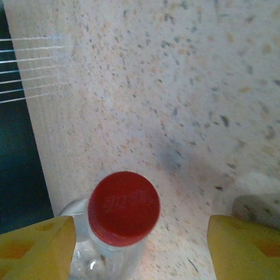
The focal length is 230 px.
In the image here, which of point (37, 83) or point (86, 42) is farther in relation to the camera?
point (37, 83)

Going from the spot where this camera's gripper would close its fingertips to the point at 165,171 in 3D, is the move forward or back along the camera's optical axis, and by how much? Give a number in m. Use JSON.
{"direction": "forward", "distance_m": 0.028}

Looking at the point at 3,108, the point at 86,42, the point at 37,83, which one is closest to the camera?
the point at 86,42

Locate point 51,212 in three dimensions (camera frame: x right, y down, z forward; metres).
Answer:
(-0.248, 0.205, 0.632)

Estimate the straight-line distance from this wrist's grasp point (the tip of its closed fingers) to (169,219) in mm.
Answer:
42

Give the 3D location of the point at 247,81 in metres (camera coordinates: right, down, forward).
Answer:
(0.033, -0.018, 0.070)

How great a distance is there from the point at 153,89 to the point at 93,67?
0.07 metres

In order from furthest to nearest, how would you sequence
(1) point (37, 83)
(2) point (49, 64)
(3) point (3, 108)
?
(3) point (3, 108) → (1) point (37, 83) → (2) point (49, 64)

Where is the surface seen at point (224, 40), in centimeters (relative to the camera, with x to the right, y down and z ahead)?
(2.7, -3.2, 7.3)

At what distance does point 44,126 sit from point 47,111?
60 millimetres

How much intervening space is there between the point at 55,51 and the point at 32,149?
35.9 centimetres

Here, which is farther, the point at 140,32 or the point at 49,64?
the point at 49,64

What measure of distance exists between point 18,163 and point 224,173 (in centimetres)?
52.7

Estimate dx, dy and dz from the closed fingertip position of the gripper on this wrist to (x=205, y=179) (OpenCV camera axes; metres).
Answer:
(0.027, -0.019, 0.005)

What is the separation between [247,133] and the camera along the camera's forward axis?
0.246 feet

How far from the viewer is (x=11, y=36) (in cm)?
40.1

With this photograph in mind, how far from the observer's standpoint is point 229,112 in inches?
3.08

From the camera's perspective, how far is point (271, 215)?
76 mm

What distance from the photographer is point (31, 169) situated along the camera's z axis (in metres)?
0.54

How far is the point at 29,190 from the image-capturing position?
56.0 centimetres

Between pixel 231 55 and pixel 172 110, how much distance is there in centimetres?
3.6

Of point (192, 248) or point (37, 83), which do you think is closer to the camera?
point (192, 248)

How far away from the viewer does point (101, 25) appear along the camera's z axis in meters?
0.13

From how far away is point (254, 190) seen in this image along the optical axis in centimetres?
7.9

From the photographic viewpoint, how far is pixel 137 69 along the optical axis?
116 millimetres

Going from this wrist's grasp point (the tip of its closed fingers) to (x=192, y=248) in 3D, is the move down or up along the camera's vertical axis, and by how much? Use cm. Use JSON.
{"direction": "down", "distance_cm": 2.1}

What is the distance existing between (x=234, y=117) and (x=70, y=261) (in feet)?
0.27
